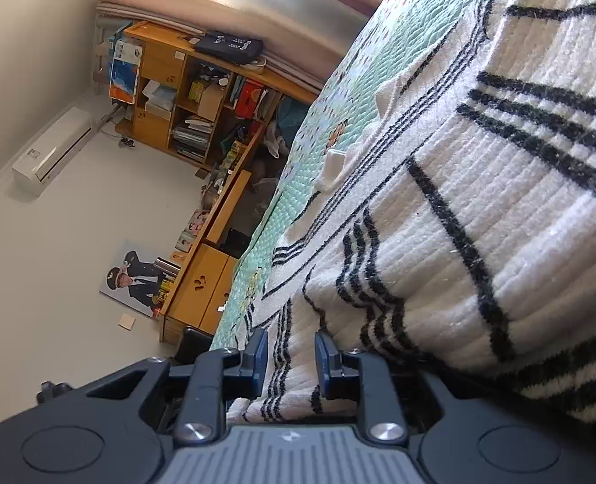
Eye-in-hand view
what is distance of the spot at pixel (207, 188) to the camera Approximately 90.2 inches.
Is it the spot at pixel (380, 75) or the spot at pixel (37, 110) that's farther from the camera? Looks like the spot at pixel (37, 110).
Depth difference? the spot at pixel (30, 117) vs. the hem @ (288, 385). Close to 62.2 inches.
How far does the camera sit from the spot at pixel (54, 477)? Estimated at 1.3 inches.
